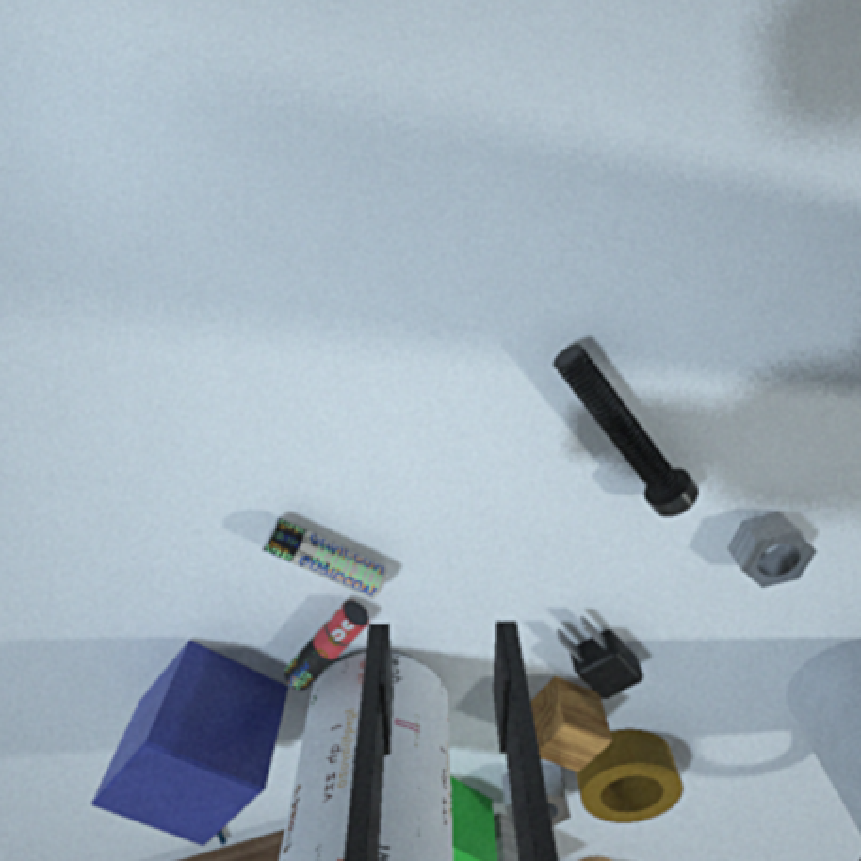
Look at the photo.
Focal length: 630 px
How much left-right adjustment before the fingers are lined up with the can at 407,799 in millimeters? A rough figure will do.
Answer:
About 11 mm to the left.
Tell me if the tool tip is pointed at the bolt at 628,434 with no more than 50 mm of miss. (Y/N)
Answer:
N
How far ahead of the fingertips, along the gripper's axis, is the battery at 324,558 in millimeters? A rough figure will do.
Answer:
Roughly 100 mm.
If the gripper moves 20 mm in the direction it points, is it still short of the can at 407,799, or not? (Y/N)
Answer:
Y
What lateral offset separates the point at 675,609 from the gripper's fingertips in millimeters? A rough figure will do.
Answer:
From here, 108 mm to the right.
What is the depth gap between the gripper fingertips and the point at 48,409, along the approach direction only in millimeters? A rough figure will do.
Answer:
Roughly 112 mm ahead of the tips.
